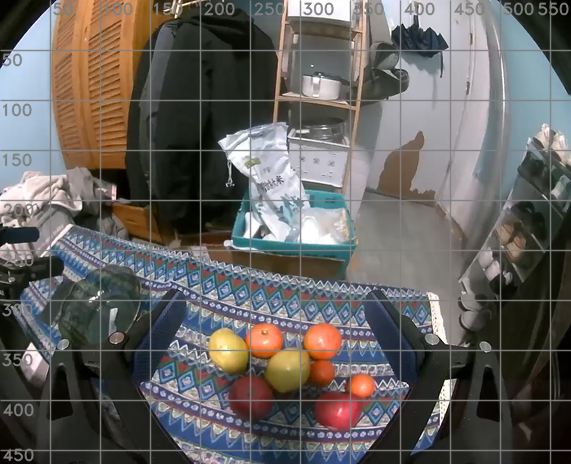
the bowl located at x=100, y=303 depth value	364 millimeters
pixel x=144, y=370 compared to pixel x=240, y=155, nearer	pixel x=144, y=370
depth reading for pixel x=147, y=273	453 millimeters
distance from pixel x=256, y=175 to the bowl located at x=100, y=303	525 millimeters
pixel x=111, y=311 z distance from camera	362 millimeters
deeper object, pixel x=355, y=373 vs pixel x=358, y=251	pixel x=358, y=251
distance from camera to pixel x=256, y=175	593 millimeters
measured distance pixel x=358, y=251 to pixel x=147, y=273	978 millimeters
